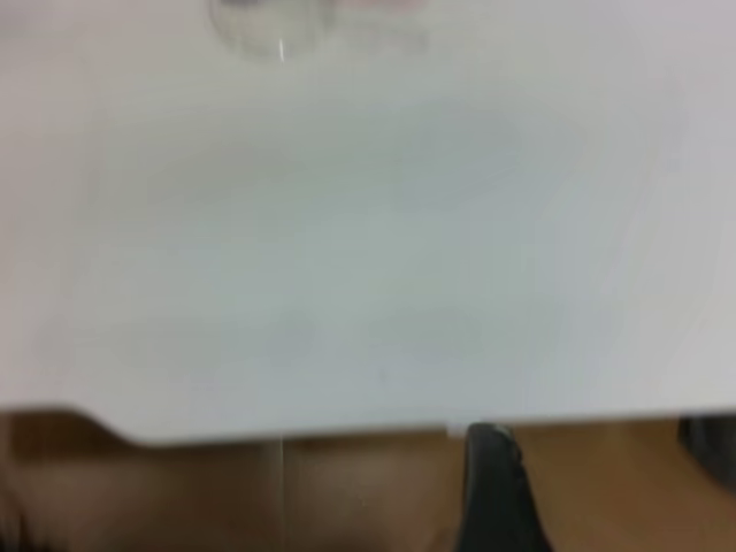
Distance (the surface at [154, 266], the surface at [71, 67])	0.144 meters
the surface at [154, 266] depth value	0.440 meters
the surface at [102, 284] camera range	0.439 meters
